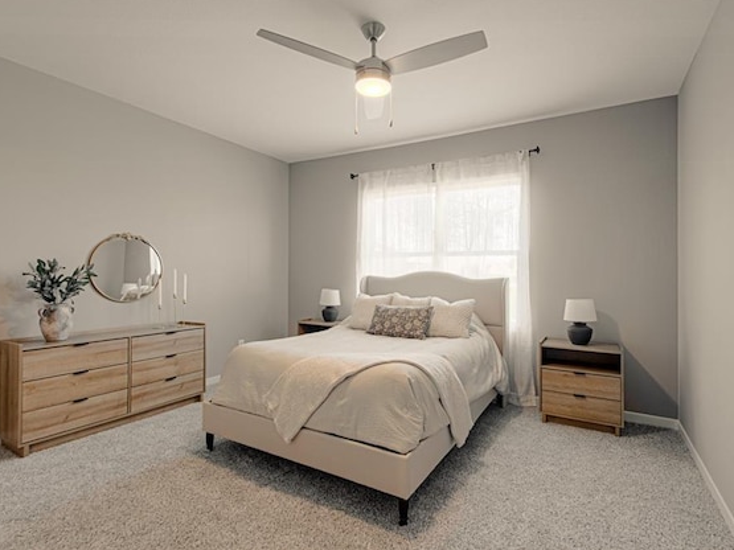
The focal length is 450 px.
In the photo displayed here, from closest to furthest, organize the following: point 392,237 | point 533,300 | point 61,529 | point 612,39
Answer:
point 61,529 → point 612,39 → point 533,300 → point 392,237

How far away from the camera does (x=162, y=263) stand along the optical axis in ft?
14.3

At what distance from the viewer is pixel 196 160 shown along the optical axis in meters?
4.66

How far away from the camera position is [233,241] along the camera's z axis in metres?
5.09

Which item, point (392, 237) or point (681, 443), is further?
point (392, 237)

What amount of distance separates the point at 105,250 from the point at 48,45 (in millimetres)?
1557

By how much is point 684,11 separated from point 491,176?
202 cm

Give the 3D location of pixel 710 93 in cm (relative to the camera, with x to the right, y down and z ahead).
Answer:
(207, -110, 261)

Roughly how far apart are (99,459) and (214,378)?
1.86 meters

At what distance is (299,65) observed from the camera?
3.29 m

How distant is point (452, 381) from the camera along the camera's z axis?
2816mm

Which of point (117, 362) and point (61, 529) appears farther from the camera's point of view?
point (117, 362)

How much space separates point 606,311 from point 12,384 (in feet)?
14.9

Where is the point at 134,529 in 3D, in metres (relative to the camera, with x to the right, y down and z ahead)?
(-1.16, 1.27, 2.29)

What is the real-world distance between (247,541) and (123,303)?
266 cm

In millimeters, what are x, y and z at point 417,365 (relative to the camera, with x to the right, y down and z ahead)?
(292, 522, 2566)

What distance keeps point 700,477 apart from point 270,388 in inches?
107

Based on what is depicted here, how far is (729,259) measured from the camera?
2.28 m

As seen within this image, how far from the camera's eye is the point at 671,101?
3555mm

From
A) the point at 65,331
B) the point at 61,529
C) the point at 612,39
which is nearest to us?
the point at 61,529

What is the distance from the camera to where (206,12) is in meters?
2.71

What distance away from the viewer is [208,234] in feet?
15.7
